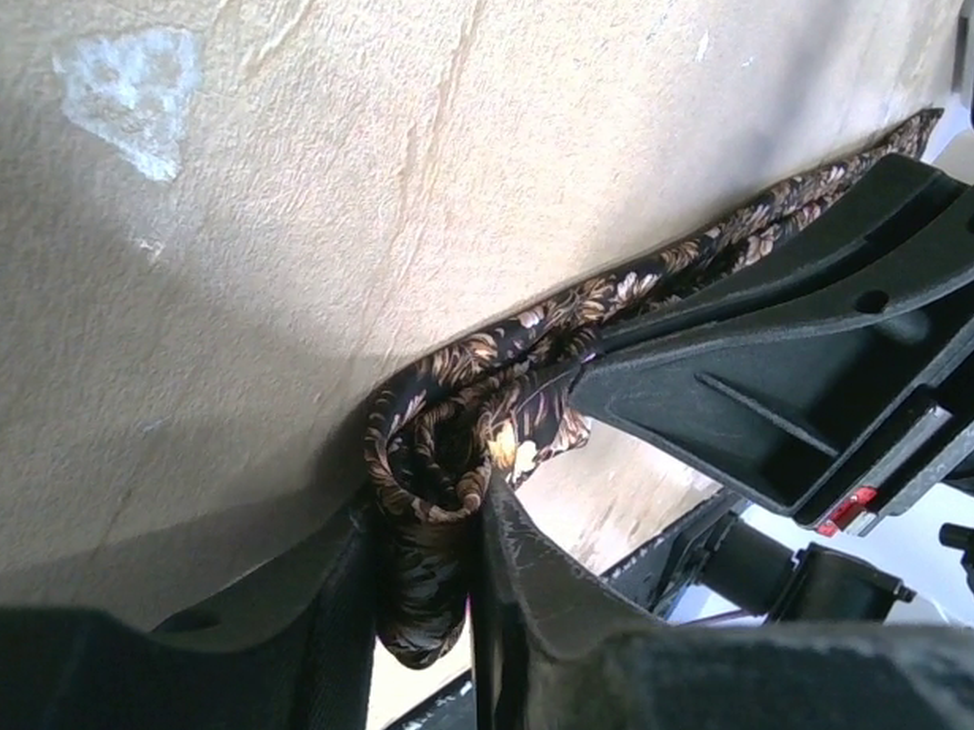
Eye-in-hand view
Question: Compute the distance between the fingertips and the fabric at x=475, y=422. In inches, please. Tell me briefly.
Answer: 0.7 in away.

